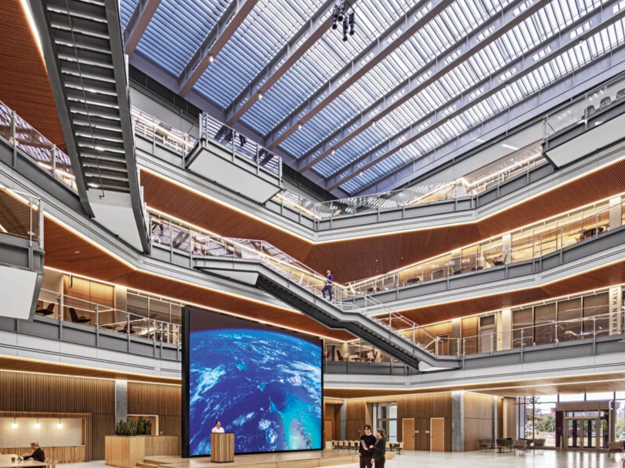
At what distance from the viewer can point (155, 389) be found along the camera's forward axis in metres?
28.9

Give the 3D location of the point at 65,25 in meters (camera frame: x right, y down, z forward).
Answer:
(-4.84, -4.09, 11.56)

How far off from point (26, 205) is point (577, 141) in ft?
69.7

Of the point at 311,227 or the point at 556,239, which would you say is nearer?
the point at 556,239

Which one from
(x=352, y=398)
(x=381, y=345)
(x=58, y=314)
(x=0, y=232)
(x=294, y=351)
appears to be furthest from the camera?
(x=352, y=398)

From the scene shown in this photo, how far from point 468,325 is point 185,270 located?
57.8 feet

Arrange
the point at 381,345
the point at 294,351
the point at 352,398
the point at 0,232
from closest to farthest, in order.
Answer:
1. the point at 0,232
2. the point at 294,351
3. the point at 381,345
4. the point at 352,398

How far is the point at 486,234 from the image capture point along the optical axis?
32.6 m

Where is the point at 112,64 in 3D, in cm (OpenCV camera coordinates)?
(-430, -365, 1266)

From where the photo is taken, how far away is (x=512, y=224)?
3096cm

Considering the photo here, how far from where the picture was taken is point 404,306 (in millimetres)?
32851

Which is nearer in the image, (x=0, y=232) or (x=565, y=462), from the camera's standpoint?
(x=0, y=232)

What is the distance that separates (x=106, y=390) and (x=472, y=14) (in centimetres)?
2402

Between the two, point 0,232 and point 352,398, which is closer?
point 0,232

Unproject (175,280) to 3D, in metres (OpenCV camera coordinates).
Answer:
(-6.32, 2.15, 26.91)

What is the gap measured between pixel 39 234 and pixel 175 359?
1352 centimetres

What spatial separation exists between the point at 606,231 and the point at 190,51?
2129 cm

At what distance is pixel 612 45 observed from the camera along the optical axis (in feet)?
94.7

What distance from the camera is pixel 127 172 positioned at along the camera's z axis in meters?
17.8

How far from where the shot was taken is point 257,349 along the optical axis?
23.4 meters

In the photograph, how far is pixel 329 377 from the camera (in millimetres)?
31609

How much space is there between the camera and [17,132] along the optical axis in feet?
54.8

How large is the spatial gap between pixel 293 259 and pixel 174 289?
6.01 metres
